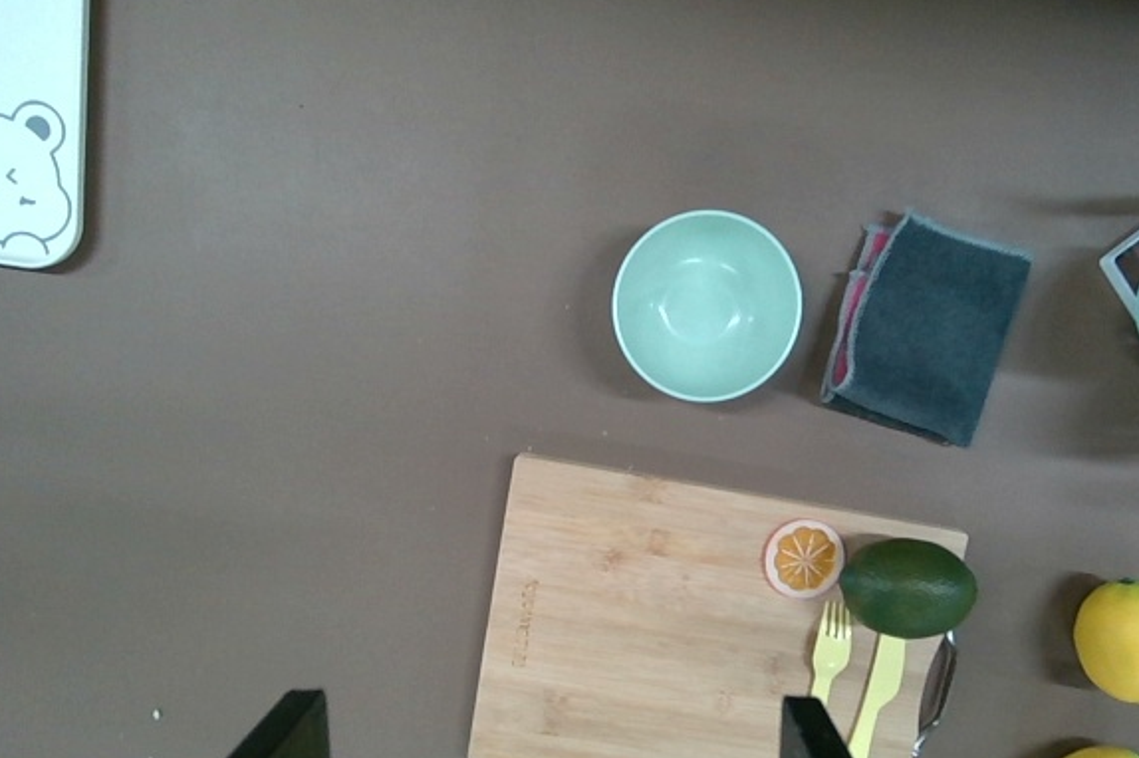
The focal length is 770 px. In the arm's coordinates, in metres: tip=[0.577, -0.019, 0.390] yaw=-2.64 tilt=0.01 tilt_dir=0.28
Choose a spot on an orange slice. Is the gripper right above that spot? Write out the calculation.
Orange slice: at (802, 558)
Spot straight below the gripper: (595, 454)
Offset right in the image ~ 0.146 m
Offset up in the image ~ -0.074 m
Image right, in the arm's axes = (cos(yaw), sin(yaw)) = (cos(-2.64), sin(-2.64)) = (-0.877, -0.481)
Image up, in the arm's axes = (-sin(yaw), cos(yaw)) = (0.481, -0.877)
Move = offset right * image right + offset up * image up = 0.146 * (-0.877, -0.481) + (-0.074) * (0.481, -0.877) = (-0.164, -0.005) m
Goal = tip + move = (0.577, -0.019) + (-0.164, -0.005) = (0.413, -0.024) m
Length of the move = sqrt((-0.164)**2 + (-0.005)**2) = 0.164 m
Lined up (within 0.02 m)? 0.164 >= 0.02, so no
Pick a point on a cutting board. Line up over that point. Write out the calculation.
Cutting board: at (643, 653)
Spot straight below the gripper: (595, 454)
Offset right in the image ~ 0.033 m
Offset up in the image ~ -0.146 m
Image right, in the arm's axes = (cos(yaw), sin(yaw)) = (cos(-2.64), sin(-2.64)) = (-0.877, -0.481)
Image up, in the arm's axes = (-sin(yaw), cos(yaw)) = (0.481, -0.877)
Move = offset right * image right + offset up * image up = 0.033 * (-0.877, -0.481) + (-0.146) * (0.481, -0.877) = (-0.099, 0.112) m
Goal = tip + move = (0.577, -0.019) + (-0.099, 0.112) = (0.478, 0.093) m
Length of the move = sqrt((-0.099)**2 + 0.112**2) = 0.149 m
Lined up before moving (within 0.02 m)? 0.149 >= 0.02, so no
